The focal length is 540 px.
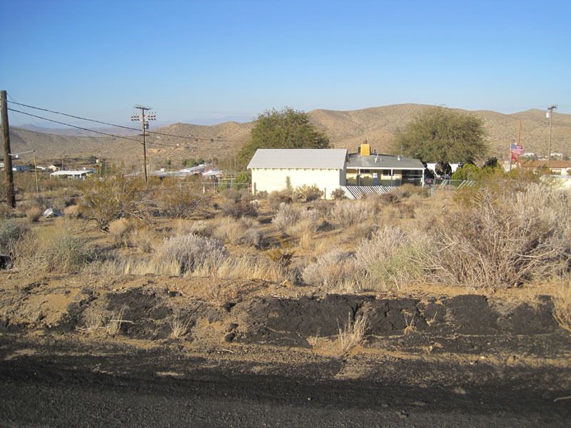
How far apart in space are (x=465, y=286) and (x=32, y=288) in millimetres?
6496

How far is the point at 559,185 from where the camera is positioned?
21.3 m

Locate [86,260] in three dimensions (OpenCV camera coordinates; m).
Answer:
(-4.39, 1.03, 11.90)

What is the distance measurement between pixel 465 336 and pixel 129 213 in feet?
64.0

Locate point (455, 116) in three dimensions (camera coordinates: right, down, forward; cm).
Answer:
(1983, -1135, 6278)

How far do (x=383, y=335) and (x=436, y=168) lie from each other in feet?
198

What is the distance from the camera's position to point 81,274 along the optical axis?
941cm

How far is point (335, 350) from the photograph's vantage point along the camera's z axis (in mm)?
6023

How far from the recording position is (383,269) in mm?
9320

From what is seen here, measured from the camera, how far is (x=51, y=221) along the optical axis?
27172 millimetres

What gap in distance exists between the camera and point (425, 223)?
47.9ft

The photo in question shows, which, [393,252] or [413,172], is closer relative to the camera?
[393,252]

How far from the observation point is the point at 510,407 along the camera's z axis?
15.1 ft

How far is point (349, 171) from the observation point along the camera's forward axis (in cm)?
5194

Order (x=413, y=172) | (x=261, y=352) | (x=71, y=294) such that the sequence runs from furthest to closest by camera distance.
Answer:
(x=413, y=172) → (x=71, y=294) → (x=261, y=352)

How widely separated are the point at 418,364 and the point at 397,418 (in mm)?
1249

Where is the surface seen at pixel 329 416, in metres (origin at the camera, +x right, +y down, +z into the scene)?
(0.37, 1.70, 4.52)

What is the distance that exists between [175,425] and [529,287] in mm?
5406

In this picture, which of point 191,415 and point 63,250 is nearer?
point 191,415

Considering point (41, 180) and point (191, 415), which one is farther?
point (41, 180)

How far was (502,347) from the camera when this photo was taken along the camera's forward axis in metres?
5.92

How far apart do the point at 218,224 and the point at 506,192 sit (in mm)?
11995

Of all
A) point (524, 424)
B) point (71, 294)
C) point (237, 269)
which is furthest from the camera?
point (237, 269)
